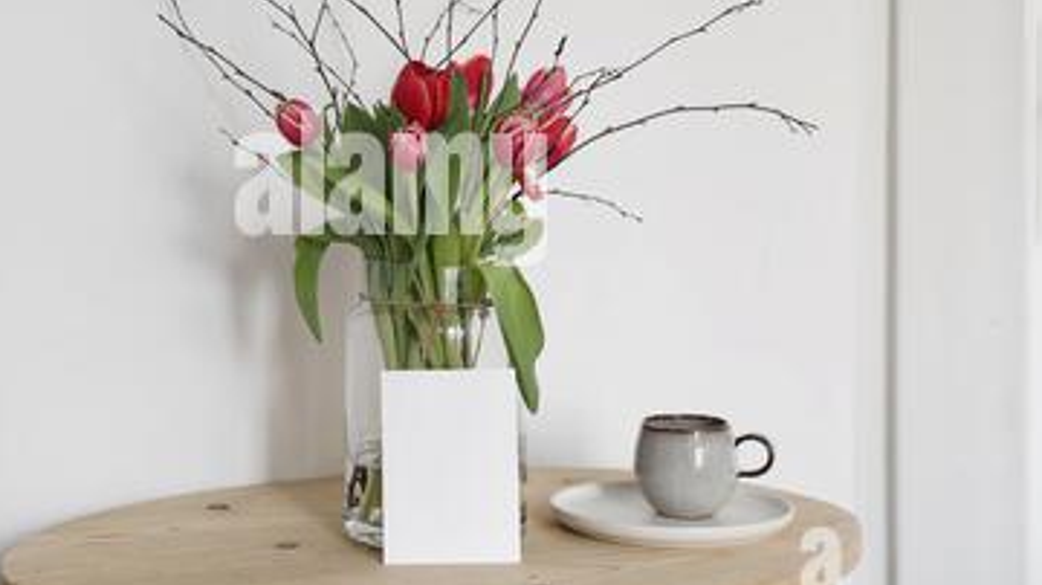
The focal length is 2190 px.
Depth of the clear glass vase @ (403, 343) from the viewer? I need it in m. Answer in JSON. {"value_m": 1.66}
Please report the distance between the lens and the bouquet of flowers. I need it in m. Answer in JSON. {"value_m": 1.64}
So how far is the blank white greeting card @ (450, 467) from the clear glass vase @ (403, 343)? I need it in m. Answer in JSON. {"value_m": 0.11}
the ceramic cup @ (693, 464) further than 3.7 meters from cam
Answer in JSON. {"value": false}
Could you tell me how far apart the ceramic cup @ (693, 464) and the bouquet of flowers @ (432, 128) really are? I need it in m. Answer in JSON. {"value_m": 0.32}
